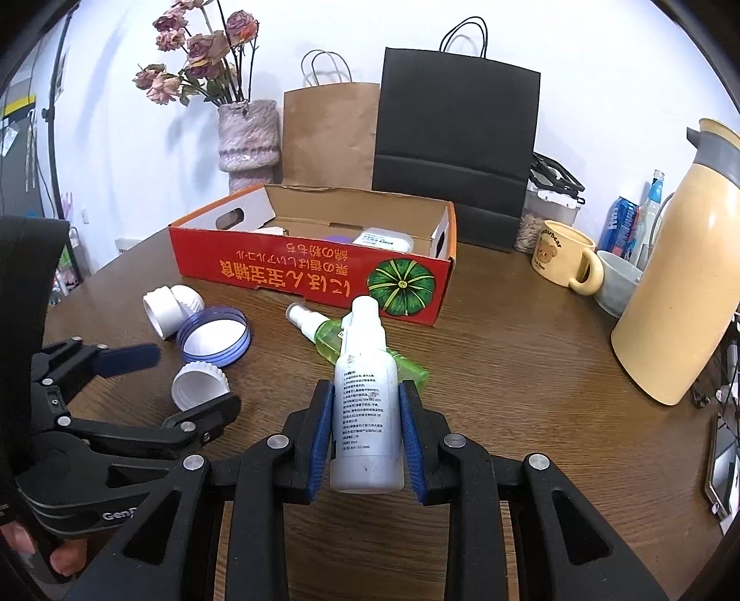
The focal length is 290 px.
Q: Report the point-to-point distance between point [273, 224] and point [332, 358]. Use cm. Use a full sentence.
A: The real-world distance between point [273, 224] and point [332, 358] is approximately 34.3 cm.
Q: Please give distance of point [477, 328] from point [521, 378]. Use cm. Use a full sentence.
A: The actual distance between point [477, 328] and point [521, 378] is close to 7.1 cm.
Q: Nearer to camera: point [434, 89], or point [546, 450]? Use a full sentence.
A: In the depth comparison of point [434, 89] and point [546, 450], the closer one is point [546, 450].
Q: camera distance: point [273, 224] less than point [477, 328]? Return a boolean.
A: False
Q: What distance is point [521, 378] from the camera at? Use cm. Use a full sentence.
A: The distance from the camera to point [521, 378] comes out to 21.1 cm.
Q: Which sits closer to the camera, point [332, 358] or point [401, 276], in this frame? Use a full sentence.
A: Between point [332, 358] and point [401, 276], the one closer to the camera is point [332, 358].
